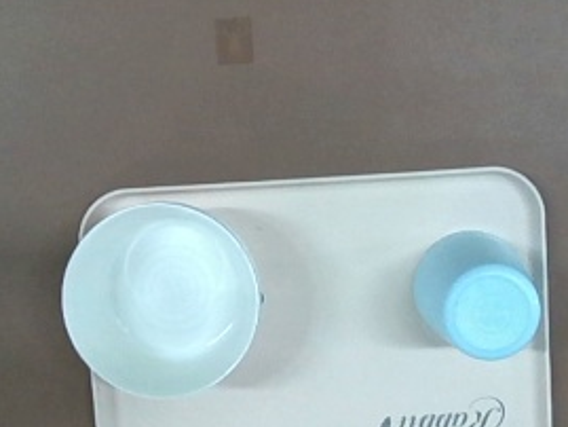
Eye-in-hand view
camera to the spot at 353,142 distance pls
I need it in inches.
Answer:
21.2 inches
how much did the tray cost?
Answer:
can't tell from the photo
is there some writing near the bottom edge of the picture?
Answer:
yes, there's some upside-down lettering there.
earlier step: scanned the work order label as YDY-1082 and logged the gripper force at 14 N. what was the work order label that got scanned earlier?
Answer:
it was YDY-1082
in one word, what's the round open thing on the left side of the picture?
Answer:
bowl
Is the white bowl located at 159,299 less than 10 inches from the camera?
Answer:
No
